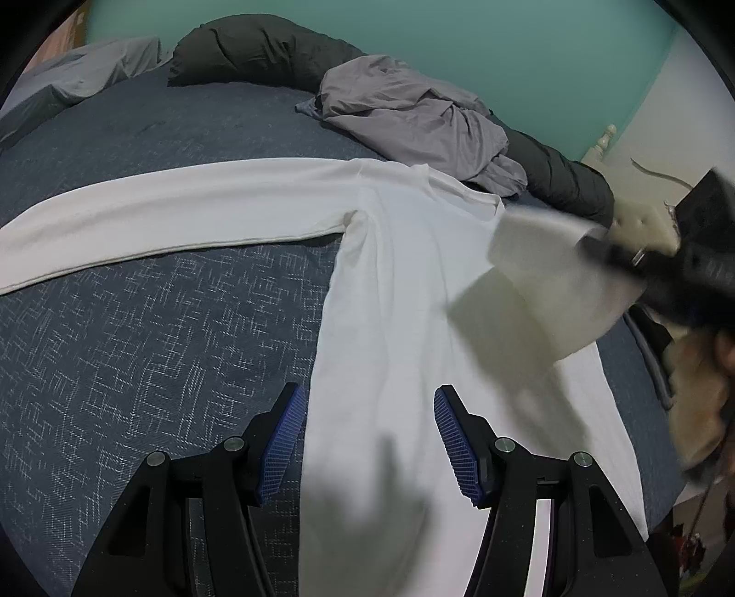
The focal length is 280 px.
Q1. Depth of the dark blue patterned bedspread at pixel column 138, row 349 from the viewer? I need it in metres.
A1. about 0.131 metres

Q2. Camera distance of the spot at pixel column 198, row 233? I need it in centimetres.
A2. about 19.3 centimetres

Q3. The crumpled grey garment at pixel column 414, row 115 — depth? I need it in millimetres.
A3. about 472 millimetres

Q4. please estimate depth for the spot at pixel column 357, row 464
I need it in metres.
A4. about 0.148 metres

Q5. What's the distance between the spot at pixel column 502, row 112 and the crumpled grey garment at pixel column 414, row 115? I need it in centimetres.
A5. about 69.8 centimetres

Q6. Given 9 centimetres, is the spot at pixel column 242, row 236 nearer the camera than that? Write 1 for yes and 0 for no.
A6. 0

